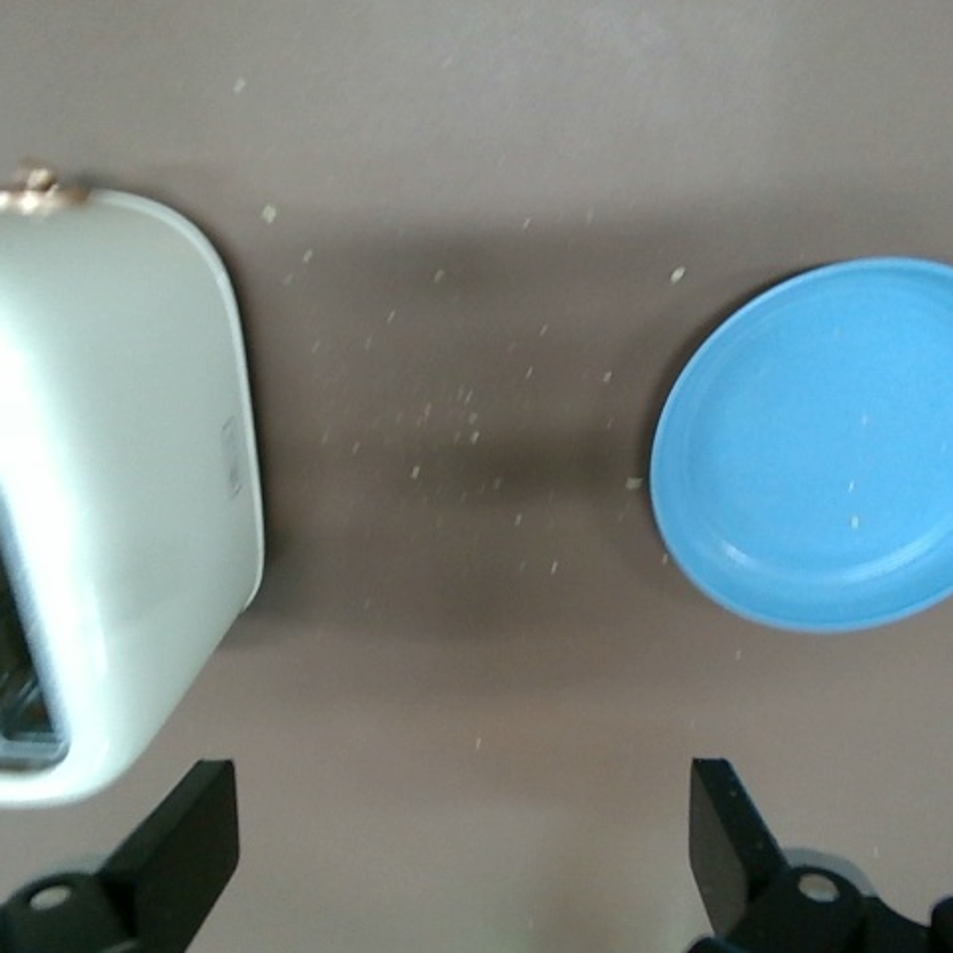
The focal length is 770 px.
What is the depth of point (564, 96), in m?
0.337
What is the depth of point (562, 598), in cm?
44.8
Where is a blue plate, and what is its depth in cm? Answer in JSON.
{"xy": [858, 437], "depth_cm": 39.3}
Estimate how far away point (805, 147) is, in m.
0.342
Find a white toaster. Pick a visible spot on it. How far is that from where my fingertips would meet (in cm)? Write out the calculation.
Where the fingertips would meet: at (466, 775), depth ~ 16.4 cm
White toaster: at (68, 495), depth ~ 25.4 cm
Forward = object depth - fingertip depth = 25.4 - 16.4 = 9.0 cm
Right of the fingertips ~ -13.8 cm
Down from the fingertips ~ -5.9 cm
Distance = sqrt(forward**2 + right**2 + down**2) = sqrt(9.0**2 + (-13.8)**2 + (-5.9)**2) = 17.5 cm
